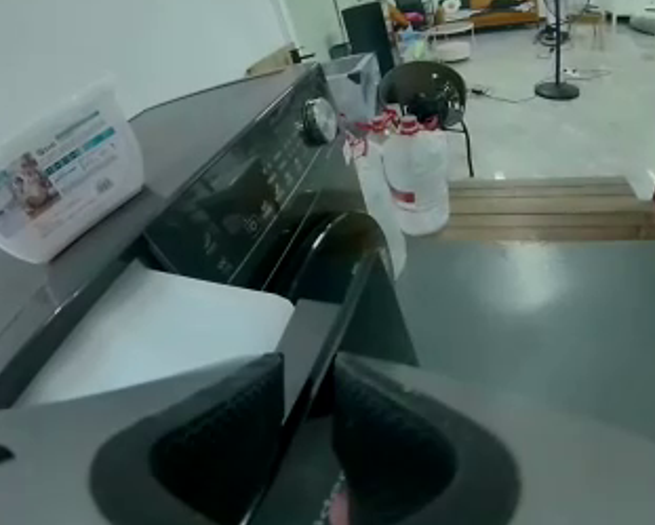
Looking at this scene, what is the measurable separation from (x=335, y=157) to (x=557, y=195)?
1367mm

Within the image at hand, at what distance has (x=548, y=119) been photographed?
196.8cm

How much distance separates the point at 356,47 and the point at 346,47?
40.3 cm

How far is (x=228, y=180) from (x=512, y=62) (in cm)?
398.1

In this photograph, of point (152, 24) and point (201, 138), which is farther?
point (152, 24)

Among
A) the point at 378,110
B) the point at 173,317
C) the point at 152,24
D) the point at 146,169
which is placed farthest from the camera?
the point at 378,110

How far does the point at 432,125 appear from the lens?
1.111 metres

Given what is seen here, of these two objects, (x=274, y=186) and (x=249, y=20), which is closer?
(x=274, y=186)

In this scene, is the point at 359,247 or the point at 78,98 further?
the point at 359,247

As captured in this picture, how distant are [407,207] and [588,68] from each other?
3.028 m

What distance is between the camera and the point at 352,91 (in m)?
1.506

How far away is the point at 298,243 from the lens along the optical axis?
0.377m

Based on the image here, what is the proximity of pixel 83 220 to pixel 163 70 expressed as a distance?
113.3 centimetres

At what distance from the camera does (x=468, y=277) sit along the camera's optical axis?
992mm

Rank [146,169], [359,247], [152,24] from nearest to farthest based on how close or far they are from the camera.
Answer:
[146,169]
[359,247]
[152,24]

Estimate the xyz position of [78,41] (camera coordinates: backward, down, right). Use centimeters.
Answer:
(-67.4, -66.4, -78.8)

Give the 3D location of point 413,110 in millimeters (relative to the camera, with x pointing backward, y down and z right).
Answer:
(-1738, -899, 534)

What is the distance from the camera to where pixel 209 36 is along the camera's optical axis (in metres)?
1.161

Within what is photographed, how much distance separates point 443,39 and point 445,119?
2.759 meters

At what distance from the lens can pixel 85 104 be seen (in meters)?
0.178

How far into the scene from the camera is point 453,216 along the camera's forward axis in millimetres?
1399

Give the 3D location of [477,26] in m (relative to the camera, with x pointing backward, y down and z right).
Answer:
(-3.592, -3.323, 2.255)

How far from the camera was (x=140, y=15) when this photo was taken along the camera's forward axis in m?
0.835
